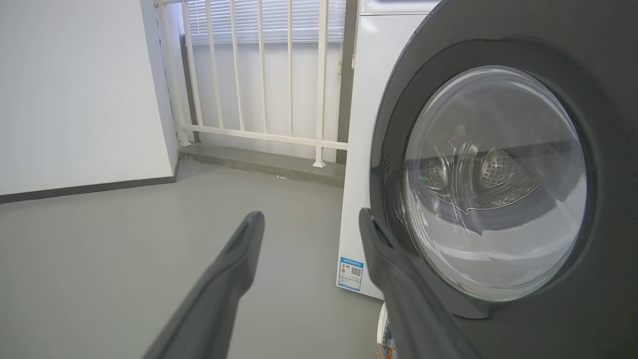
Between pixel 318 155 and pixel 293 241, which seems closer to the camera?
pixel 293 241

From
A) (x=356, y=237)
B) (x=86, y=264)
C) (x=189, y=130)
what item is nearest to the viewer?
(x=356, y=237)

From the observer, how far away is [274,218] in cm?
105.6

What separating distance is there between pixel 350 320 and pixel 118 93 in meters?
1.305

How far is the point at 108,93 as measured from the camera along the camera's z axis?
1081mm

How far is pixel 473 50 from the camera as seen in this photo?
0.386 metres

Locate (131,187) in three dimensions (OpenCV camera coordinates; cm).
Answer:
(-96.7, 7.7, 128.4)

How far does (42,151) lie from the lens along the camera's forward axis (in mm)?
1067

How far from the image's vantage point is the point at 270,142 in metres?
1.615

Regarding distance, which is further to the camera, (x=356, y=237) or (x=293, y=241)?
(x=293, y=241)

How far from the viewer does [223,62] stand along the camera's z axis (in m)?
1.421

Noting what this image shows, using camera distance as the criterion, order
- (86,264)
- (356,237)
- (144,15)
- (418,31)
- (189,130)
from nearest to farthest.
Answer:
(418,31) → (356,237) → (86,264) → (144,15) → (189,130)

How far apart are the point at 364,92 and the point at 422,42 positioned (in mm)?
132

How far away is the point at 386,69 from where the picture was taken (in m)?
0.463

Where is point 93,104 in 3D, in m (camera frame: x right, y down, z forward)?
(-0.996, -0.303, 1.077)

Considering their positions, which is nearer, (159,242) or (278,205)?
(159,242)

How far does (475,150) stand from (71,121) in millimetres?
1539

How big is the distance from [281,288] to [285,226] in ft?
1.010

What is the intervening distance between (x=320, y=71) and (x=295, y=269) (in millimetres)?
902

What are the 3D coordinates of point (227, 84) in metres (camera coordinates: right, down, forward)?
(-0.532, -0.523, 1.471)

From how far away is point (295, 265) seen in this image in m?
0.805

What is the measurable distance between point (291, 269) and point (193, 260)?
0.326 m

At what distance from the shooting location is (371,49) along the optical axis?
462 millimetres
